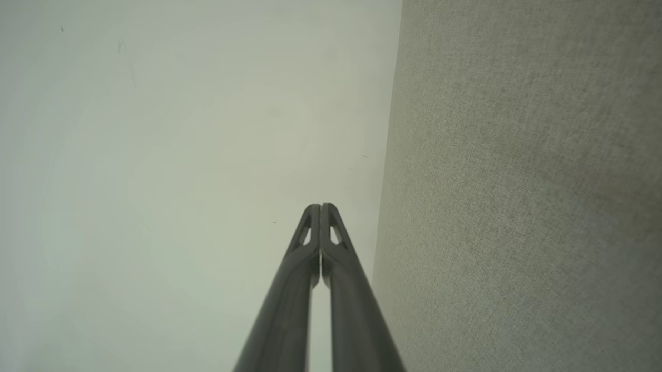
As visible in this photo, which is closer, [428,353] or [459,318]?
[459,318]

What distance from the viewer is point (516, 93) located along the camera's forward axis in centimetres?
16.2

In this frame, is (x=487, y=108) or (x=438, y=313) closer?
(x=487, y=108)

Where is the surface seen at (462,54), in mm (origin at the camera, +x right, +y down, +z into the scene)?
(109, -109, 218)

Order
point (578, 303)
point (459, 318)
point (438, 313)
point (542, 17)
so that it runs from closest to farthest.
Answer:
point (578, 303)
point (542, 17)
point (459, 318)
point (438, 313)

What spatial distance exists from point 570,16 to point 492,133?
7.4cm

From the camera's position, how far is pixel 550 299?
0.14 m

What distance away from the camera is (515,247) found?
162 mm

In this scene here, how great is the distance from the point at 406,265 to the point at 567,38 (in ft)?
0.90

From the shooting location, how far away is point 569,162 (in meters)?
0.13

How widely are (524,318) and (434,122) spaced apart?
18.5 cm

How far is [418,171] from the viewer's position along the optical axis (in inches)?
11.89

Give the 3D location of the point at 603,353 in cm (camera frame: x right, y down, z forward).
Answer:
(13.4, 8.2, 11.1)

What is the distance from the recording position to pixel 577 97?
4.95 inches

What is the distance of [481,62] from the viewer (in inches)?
7.66

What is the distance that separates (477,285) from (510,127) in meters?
0.12

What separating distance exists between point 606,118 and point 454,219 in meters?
0.13

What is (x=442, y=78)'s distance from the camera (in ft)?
0.82

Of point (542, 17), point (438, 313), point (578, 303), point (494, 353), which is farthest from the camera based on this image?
point (438, 313)

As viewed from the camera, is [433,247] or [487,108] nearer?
[487,108]

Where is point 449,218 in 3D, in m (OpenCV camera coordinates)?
(0.110, 0.030, 0.234)

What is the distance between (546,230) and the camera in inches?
5.57

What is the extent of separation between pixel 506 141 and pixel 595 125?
54mm
